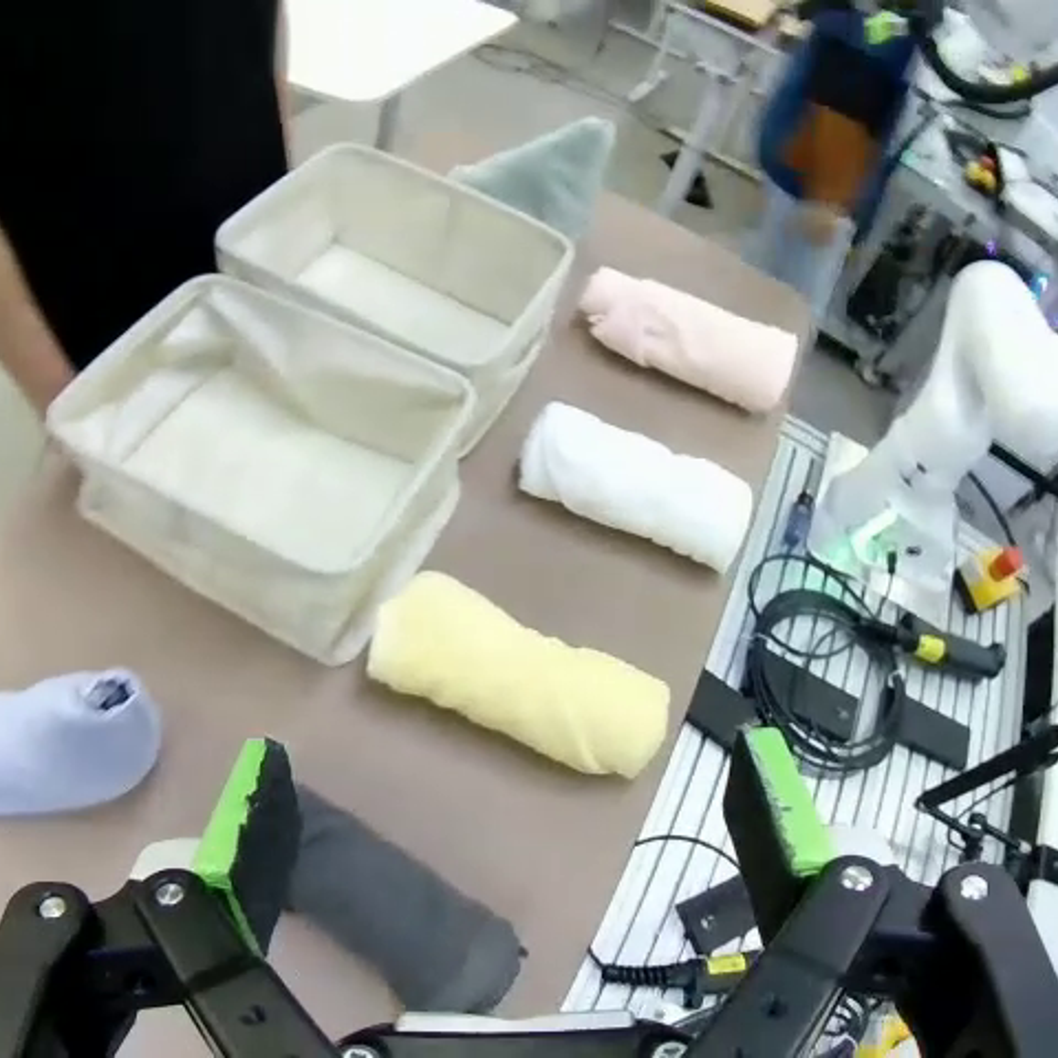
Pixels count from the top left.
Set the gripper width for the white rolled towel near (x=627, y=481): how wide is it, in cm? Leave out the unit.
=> 8.5
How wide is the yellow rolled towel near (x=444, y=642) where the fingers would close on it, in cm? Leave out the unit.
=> 7.6
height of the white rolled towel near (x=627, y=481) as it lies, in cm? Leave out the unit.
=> 7.9
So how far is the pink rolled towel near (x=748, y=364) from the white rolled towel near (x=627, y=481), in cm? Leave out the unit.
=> 24.9
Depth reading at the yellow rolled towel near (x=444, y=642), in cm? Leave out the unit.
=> 56.8
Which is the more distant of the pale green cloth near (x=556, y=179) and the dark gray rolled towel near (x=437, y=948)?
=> pale green cloth
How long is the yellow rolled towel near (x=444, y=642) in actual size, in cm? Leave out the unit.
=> 22.6
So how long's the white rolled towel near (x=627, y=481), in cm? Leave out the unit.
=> 21.2
